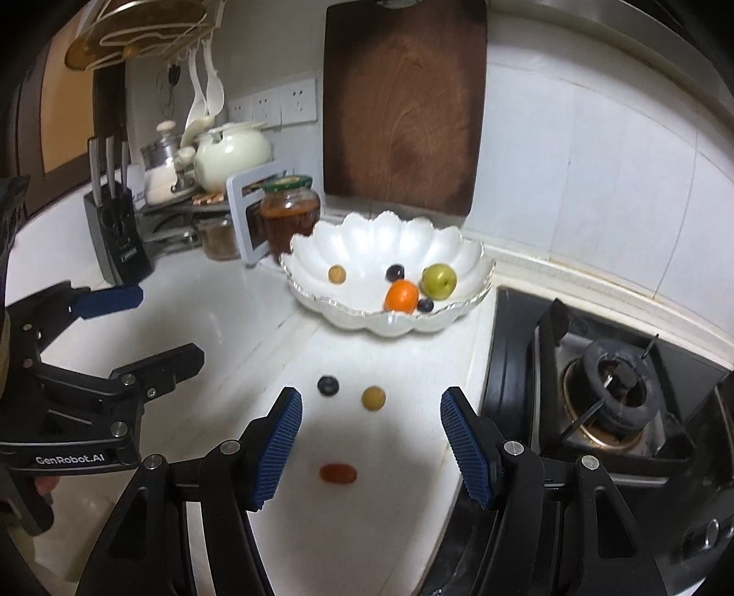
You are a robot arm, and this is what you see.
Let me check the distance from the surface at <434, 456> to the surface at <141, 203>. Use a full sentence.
The surface at <434, 456> and the surface at <141, 203> sit about 0.77 m from each other.
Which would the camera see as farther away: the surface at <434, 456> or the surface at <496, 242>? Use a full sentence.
Of the surface at <434, 456> and the surface at <496, 242>, the more remote from the camera is the surface at <496, 242>.
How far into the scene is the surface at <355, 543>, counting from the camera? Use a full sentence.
The surface at <355, 543> is at a depth of 0.16 m.
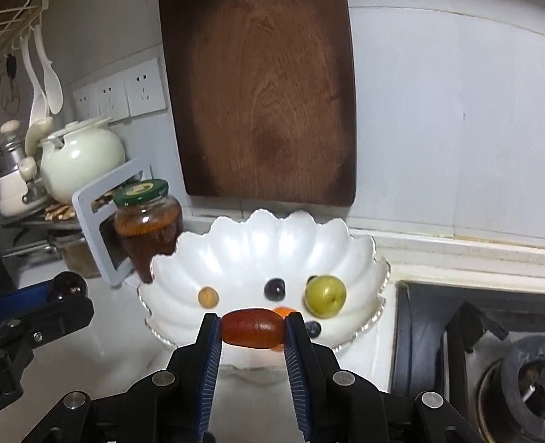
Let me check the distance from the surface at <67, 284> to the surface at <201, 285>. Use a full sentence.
The surface at <67, 284> and the surface at <201, 285> sit about 0.27 m from each other.
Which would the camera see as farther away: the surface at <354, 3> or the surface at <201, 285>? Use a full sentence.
Of the surface at <354, 3> and the surface at <201, 285>, the more remote from the camera is the surface at <201, 285>.
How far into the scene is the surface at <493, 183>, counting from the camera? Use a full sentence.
The surface at <493, 183> is at a depth of 0.33 m.
